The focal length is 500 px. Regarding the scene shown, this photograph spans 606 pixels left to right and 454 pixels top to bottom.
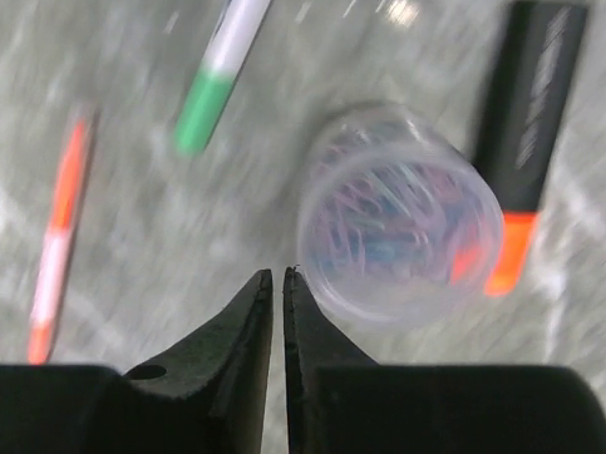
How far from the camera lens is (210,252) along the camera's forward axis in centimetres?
20.5

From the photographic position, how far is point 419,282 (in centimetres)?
15.9

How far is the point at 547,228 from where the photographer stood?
0.199m

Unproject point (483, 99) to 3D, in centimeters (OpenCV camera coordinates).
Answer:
(6.4, -4.5, 17.4)

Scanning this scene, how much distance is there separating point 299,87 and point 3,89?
0.107 meters

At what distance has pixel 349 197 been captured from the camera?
152 mm

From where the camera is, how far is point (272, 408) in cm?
4.3

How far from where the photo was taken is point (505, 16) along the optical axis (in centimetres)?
16.2

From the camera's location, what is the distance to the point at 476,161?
0.584 feet

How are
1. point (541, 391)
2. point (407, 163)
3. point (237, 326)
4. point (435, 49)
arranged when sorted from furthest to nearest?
point (435, 49), point (407, 163), point (237, 326), point (541, 391)

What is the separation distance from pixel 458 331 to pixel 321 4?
149 mm

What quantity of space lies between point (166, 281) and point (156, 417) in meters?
0.178

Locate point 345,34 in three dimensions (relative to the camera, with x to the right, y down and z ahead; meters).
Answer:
(0.014, -0.065, 0.166)

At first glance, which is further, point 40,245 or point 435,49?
point 40,245

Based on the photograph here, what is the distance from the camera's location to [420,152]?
0.480ft

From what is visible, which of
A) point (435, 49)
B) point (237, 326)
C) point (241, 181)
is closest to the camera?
point (237, 326)

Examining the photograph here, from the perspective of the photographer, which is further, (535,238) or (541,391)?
(535,238)

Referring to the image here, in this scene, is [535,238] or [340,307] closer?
[340,307]

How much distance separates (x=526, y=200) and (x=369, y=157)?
0.068 meters

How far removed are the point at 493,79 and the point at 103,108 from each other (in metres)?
0.139

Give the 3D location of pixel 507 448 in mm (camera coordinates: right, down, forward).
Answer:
(13, 14, 31)

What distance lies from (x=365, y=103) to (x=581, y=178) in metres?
0.089

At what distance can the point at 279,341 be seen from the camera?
9.1 centimetres
